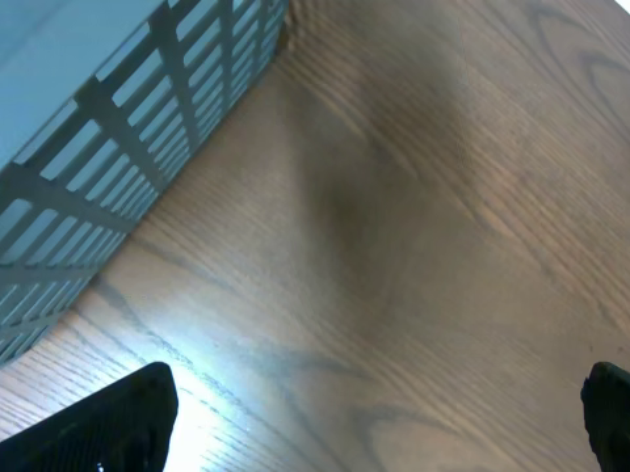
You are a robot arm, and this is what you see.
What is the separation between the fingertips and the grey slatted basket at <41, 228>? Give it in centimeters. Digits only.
17.2
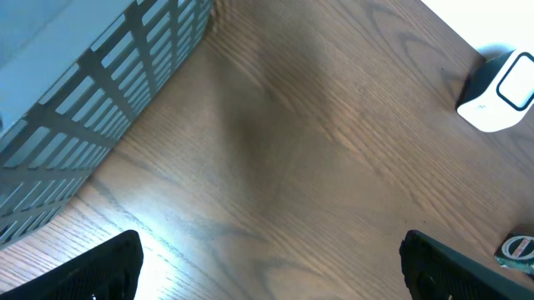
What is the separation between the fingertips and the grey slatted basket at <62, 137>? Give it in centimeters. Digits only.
17.2
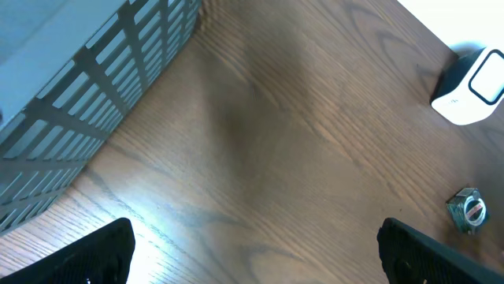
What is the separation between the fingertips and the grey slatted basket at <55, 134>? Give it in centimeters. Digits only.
17.5
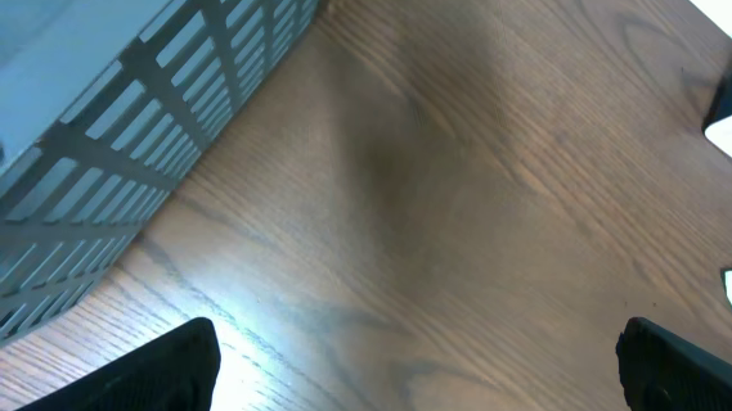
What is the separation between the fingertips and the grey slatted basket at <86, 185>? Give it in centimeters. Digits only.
17.1
